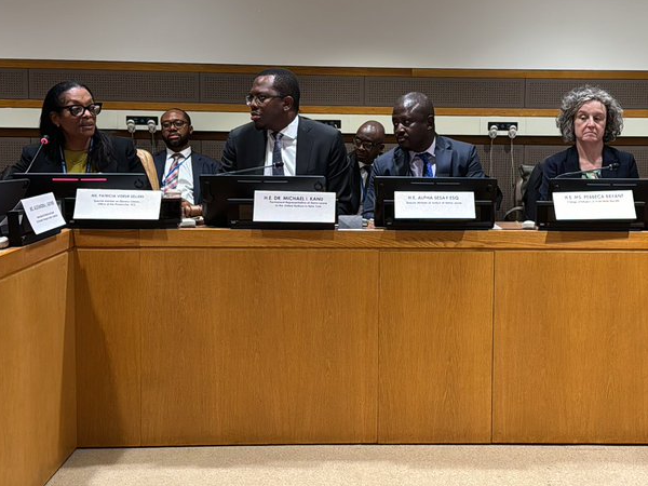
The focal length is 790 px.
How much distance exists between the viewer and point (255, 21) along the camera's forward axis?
5828 mm

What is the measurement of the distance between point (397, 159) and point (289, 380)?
1.40 meters

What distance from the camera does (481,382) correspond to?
301 cm

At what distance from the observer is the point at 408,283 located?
9.79ft

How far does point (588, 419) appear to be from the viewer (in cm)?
299

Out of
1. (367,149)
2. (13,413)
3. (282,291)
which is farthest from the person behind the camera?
(367,149)

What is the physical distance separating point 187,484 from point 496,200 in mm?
1553

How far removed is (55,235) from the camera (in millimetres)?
2921

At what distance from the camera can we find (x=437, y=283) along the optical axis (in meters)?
2.98

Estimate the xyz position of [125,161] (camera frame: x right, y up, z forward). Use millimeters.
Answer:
(-970, 407, 4006)

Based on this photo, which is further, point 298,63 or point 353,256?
point 298,63

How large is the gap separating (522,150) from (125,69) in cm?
301

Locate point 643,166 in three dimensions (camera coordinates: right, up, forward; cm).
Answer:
(248, 59, 586)

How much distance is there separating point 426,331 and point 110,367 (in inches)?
47.5

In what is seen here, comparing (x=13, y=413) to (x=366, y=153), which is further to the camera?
(x=366, y=153)

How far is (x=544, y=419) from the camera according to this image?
118 inches

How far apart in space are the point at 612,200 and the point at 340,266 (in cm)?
107

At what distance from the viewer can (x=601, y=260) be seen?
9.55 feet

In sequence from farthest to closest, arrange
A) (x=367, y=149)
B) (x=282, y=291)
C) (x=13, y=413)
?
(x=367, y=149)
(x=282, y=291)
(x=13, y=413)

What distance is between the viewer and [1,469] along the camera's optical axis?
2482 mm

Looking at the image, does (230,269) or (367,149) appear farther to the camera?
(367,149)

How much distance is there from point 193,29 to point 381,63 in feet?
4.60

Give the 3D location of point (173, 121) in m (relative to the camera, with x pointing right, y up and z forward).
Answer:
(-1.05, 0.86, 5.64)
